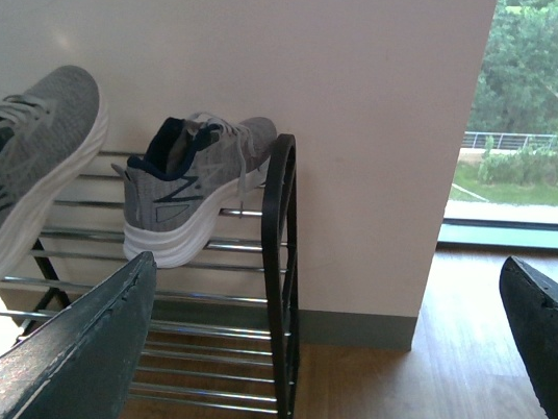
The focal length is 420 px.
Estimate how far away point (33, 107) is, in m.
0.397
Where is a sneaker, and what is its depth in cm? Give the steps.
Position in the image: (198, 164)
Edge pixels: (124, 245), (233, 124)
Size in the image = sqrt((233 - 124)^2 + (245 - 124)^2) = 163 px
Physical size ≈ 17.1 cm
Distance = focal length * physical size / size in the image = 420 * 17.1 / 163 = 44.1 cm
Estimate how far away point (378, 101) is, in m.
0.559
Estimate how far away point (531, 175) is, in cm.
109.8
